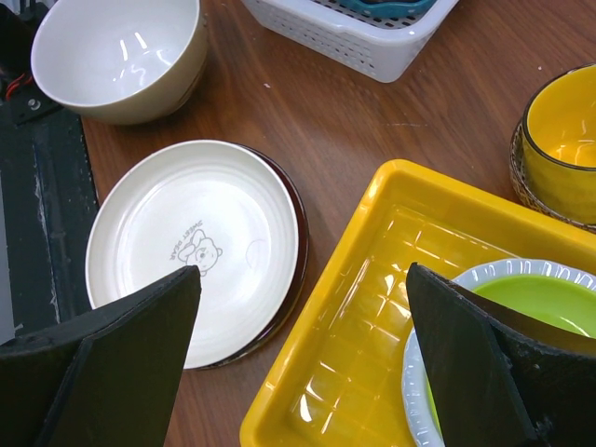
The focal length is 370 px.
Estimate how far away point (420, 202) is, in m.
0.314
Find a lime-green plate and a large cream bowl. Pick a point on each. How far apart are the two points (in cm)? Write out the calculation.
Lime-green plate: at (531, 307), depth ≈ 26.2 cm
Large cream bowl: at (116, 56), depth ≈ 41.7 cm
Difference in the image plane ≈ 45.8 cm
Depth difference = 41.7 - 26.2 = 15.5 cm
Straight-line distance = √(difference in the image plane² + depth difference²) = √(45.8² + 15.5²) = 48.4 cm
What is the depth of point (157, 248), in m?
0.339
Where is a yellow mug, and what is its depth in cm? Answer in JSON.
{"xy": [563, 140], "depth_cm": 29.2}
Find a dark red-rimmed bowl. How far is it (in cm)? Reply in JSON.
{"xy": [303, 244], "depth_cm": 29.6}
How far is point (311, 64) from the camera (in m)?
0.412
